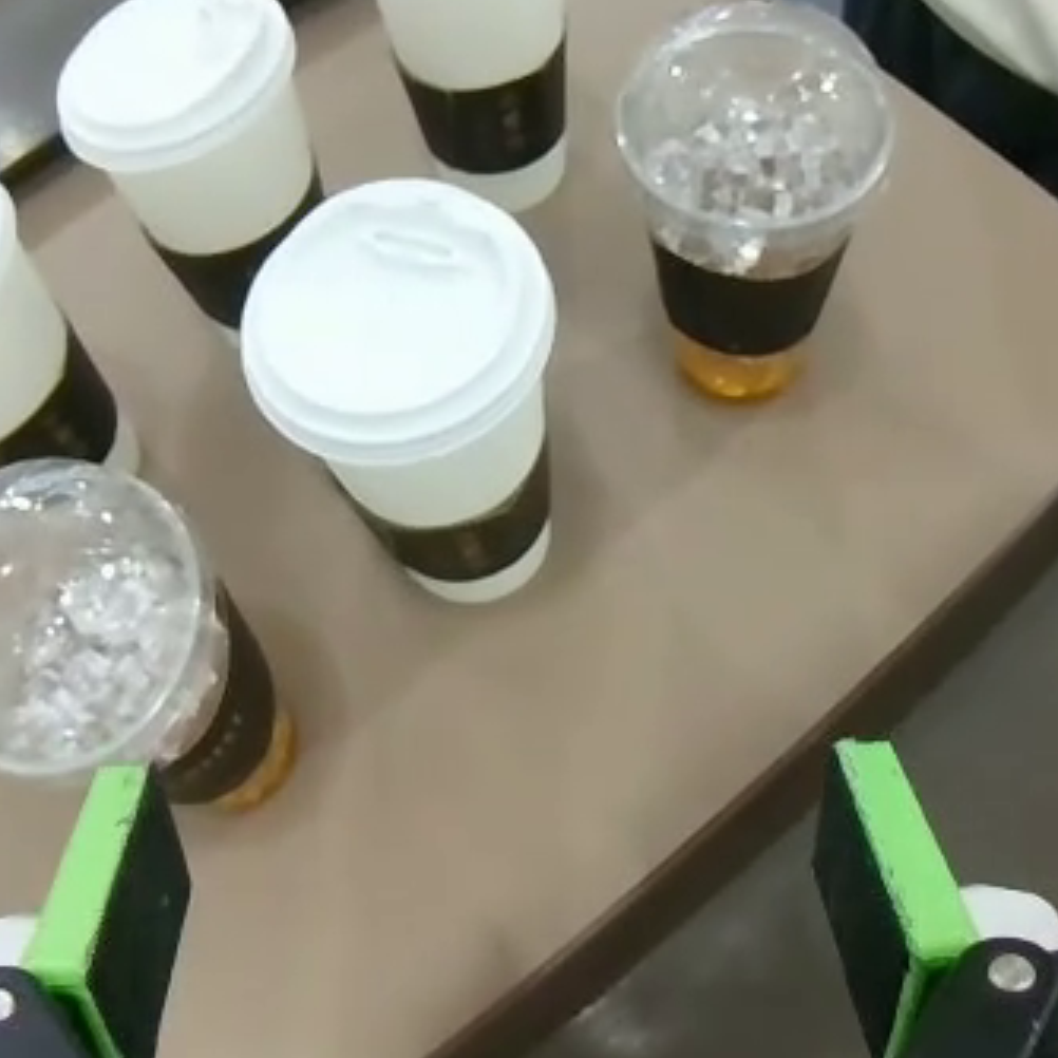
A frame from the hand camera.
**Question:** Would sliding the white cup at pixel [403, 312] a little leftward in the image bring it nearer to the iced cup at pixel [755, 115]? Return JSON.
**Answer:** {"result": "no"}

**Question:** If I nudge the iced cup at pixel [755, 115] closer to the white cup at pixel [403, 312], which way does it travel in the photo, right or left? Return JSON.
**Answer:** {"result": "left"}

